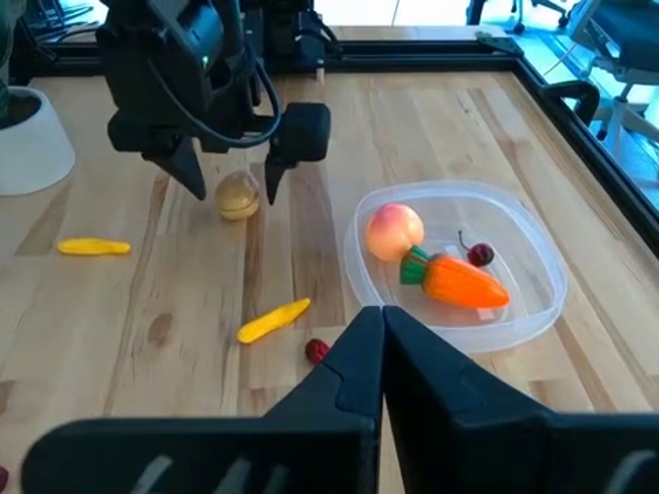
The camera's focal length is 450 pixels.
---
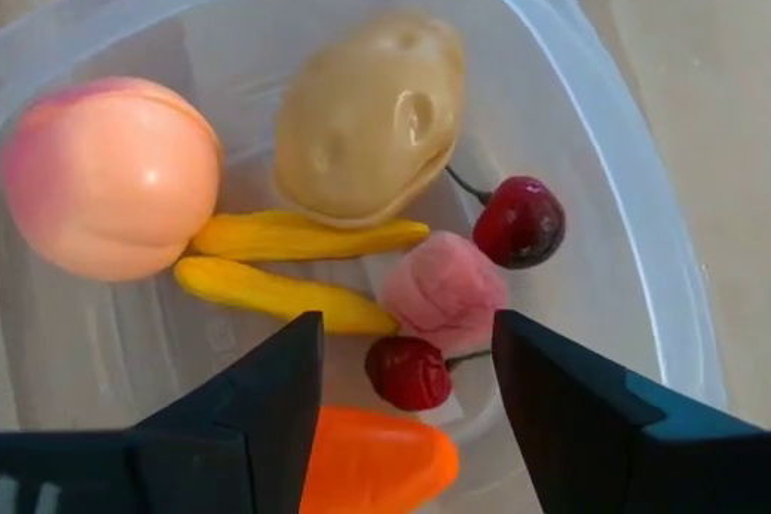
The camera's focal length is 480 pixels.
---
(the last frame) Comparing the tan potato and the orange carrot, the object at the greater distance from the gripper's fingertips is the tan potato.
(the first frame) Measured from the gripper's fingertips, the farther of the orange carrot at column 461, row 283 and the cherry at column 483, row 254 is the cherry.
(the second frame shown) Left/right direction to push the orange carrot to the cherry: right.
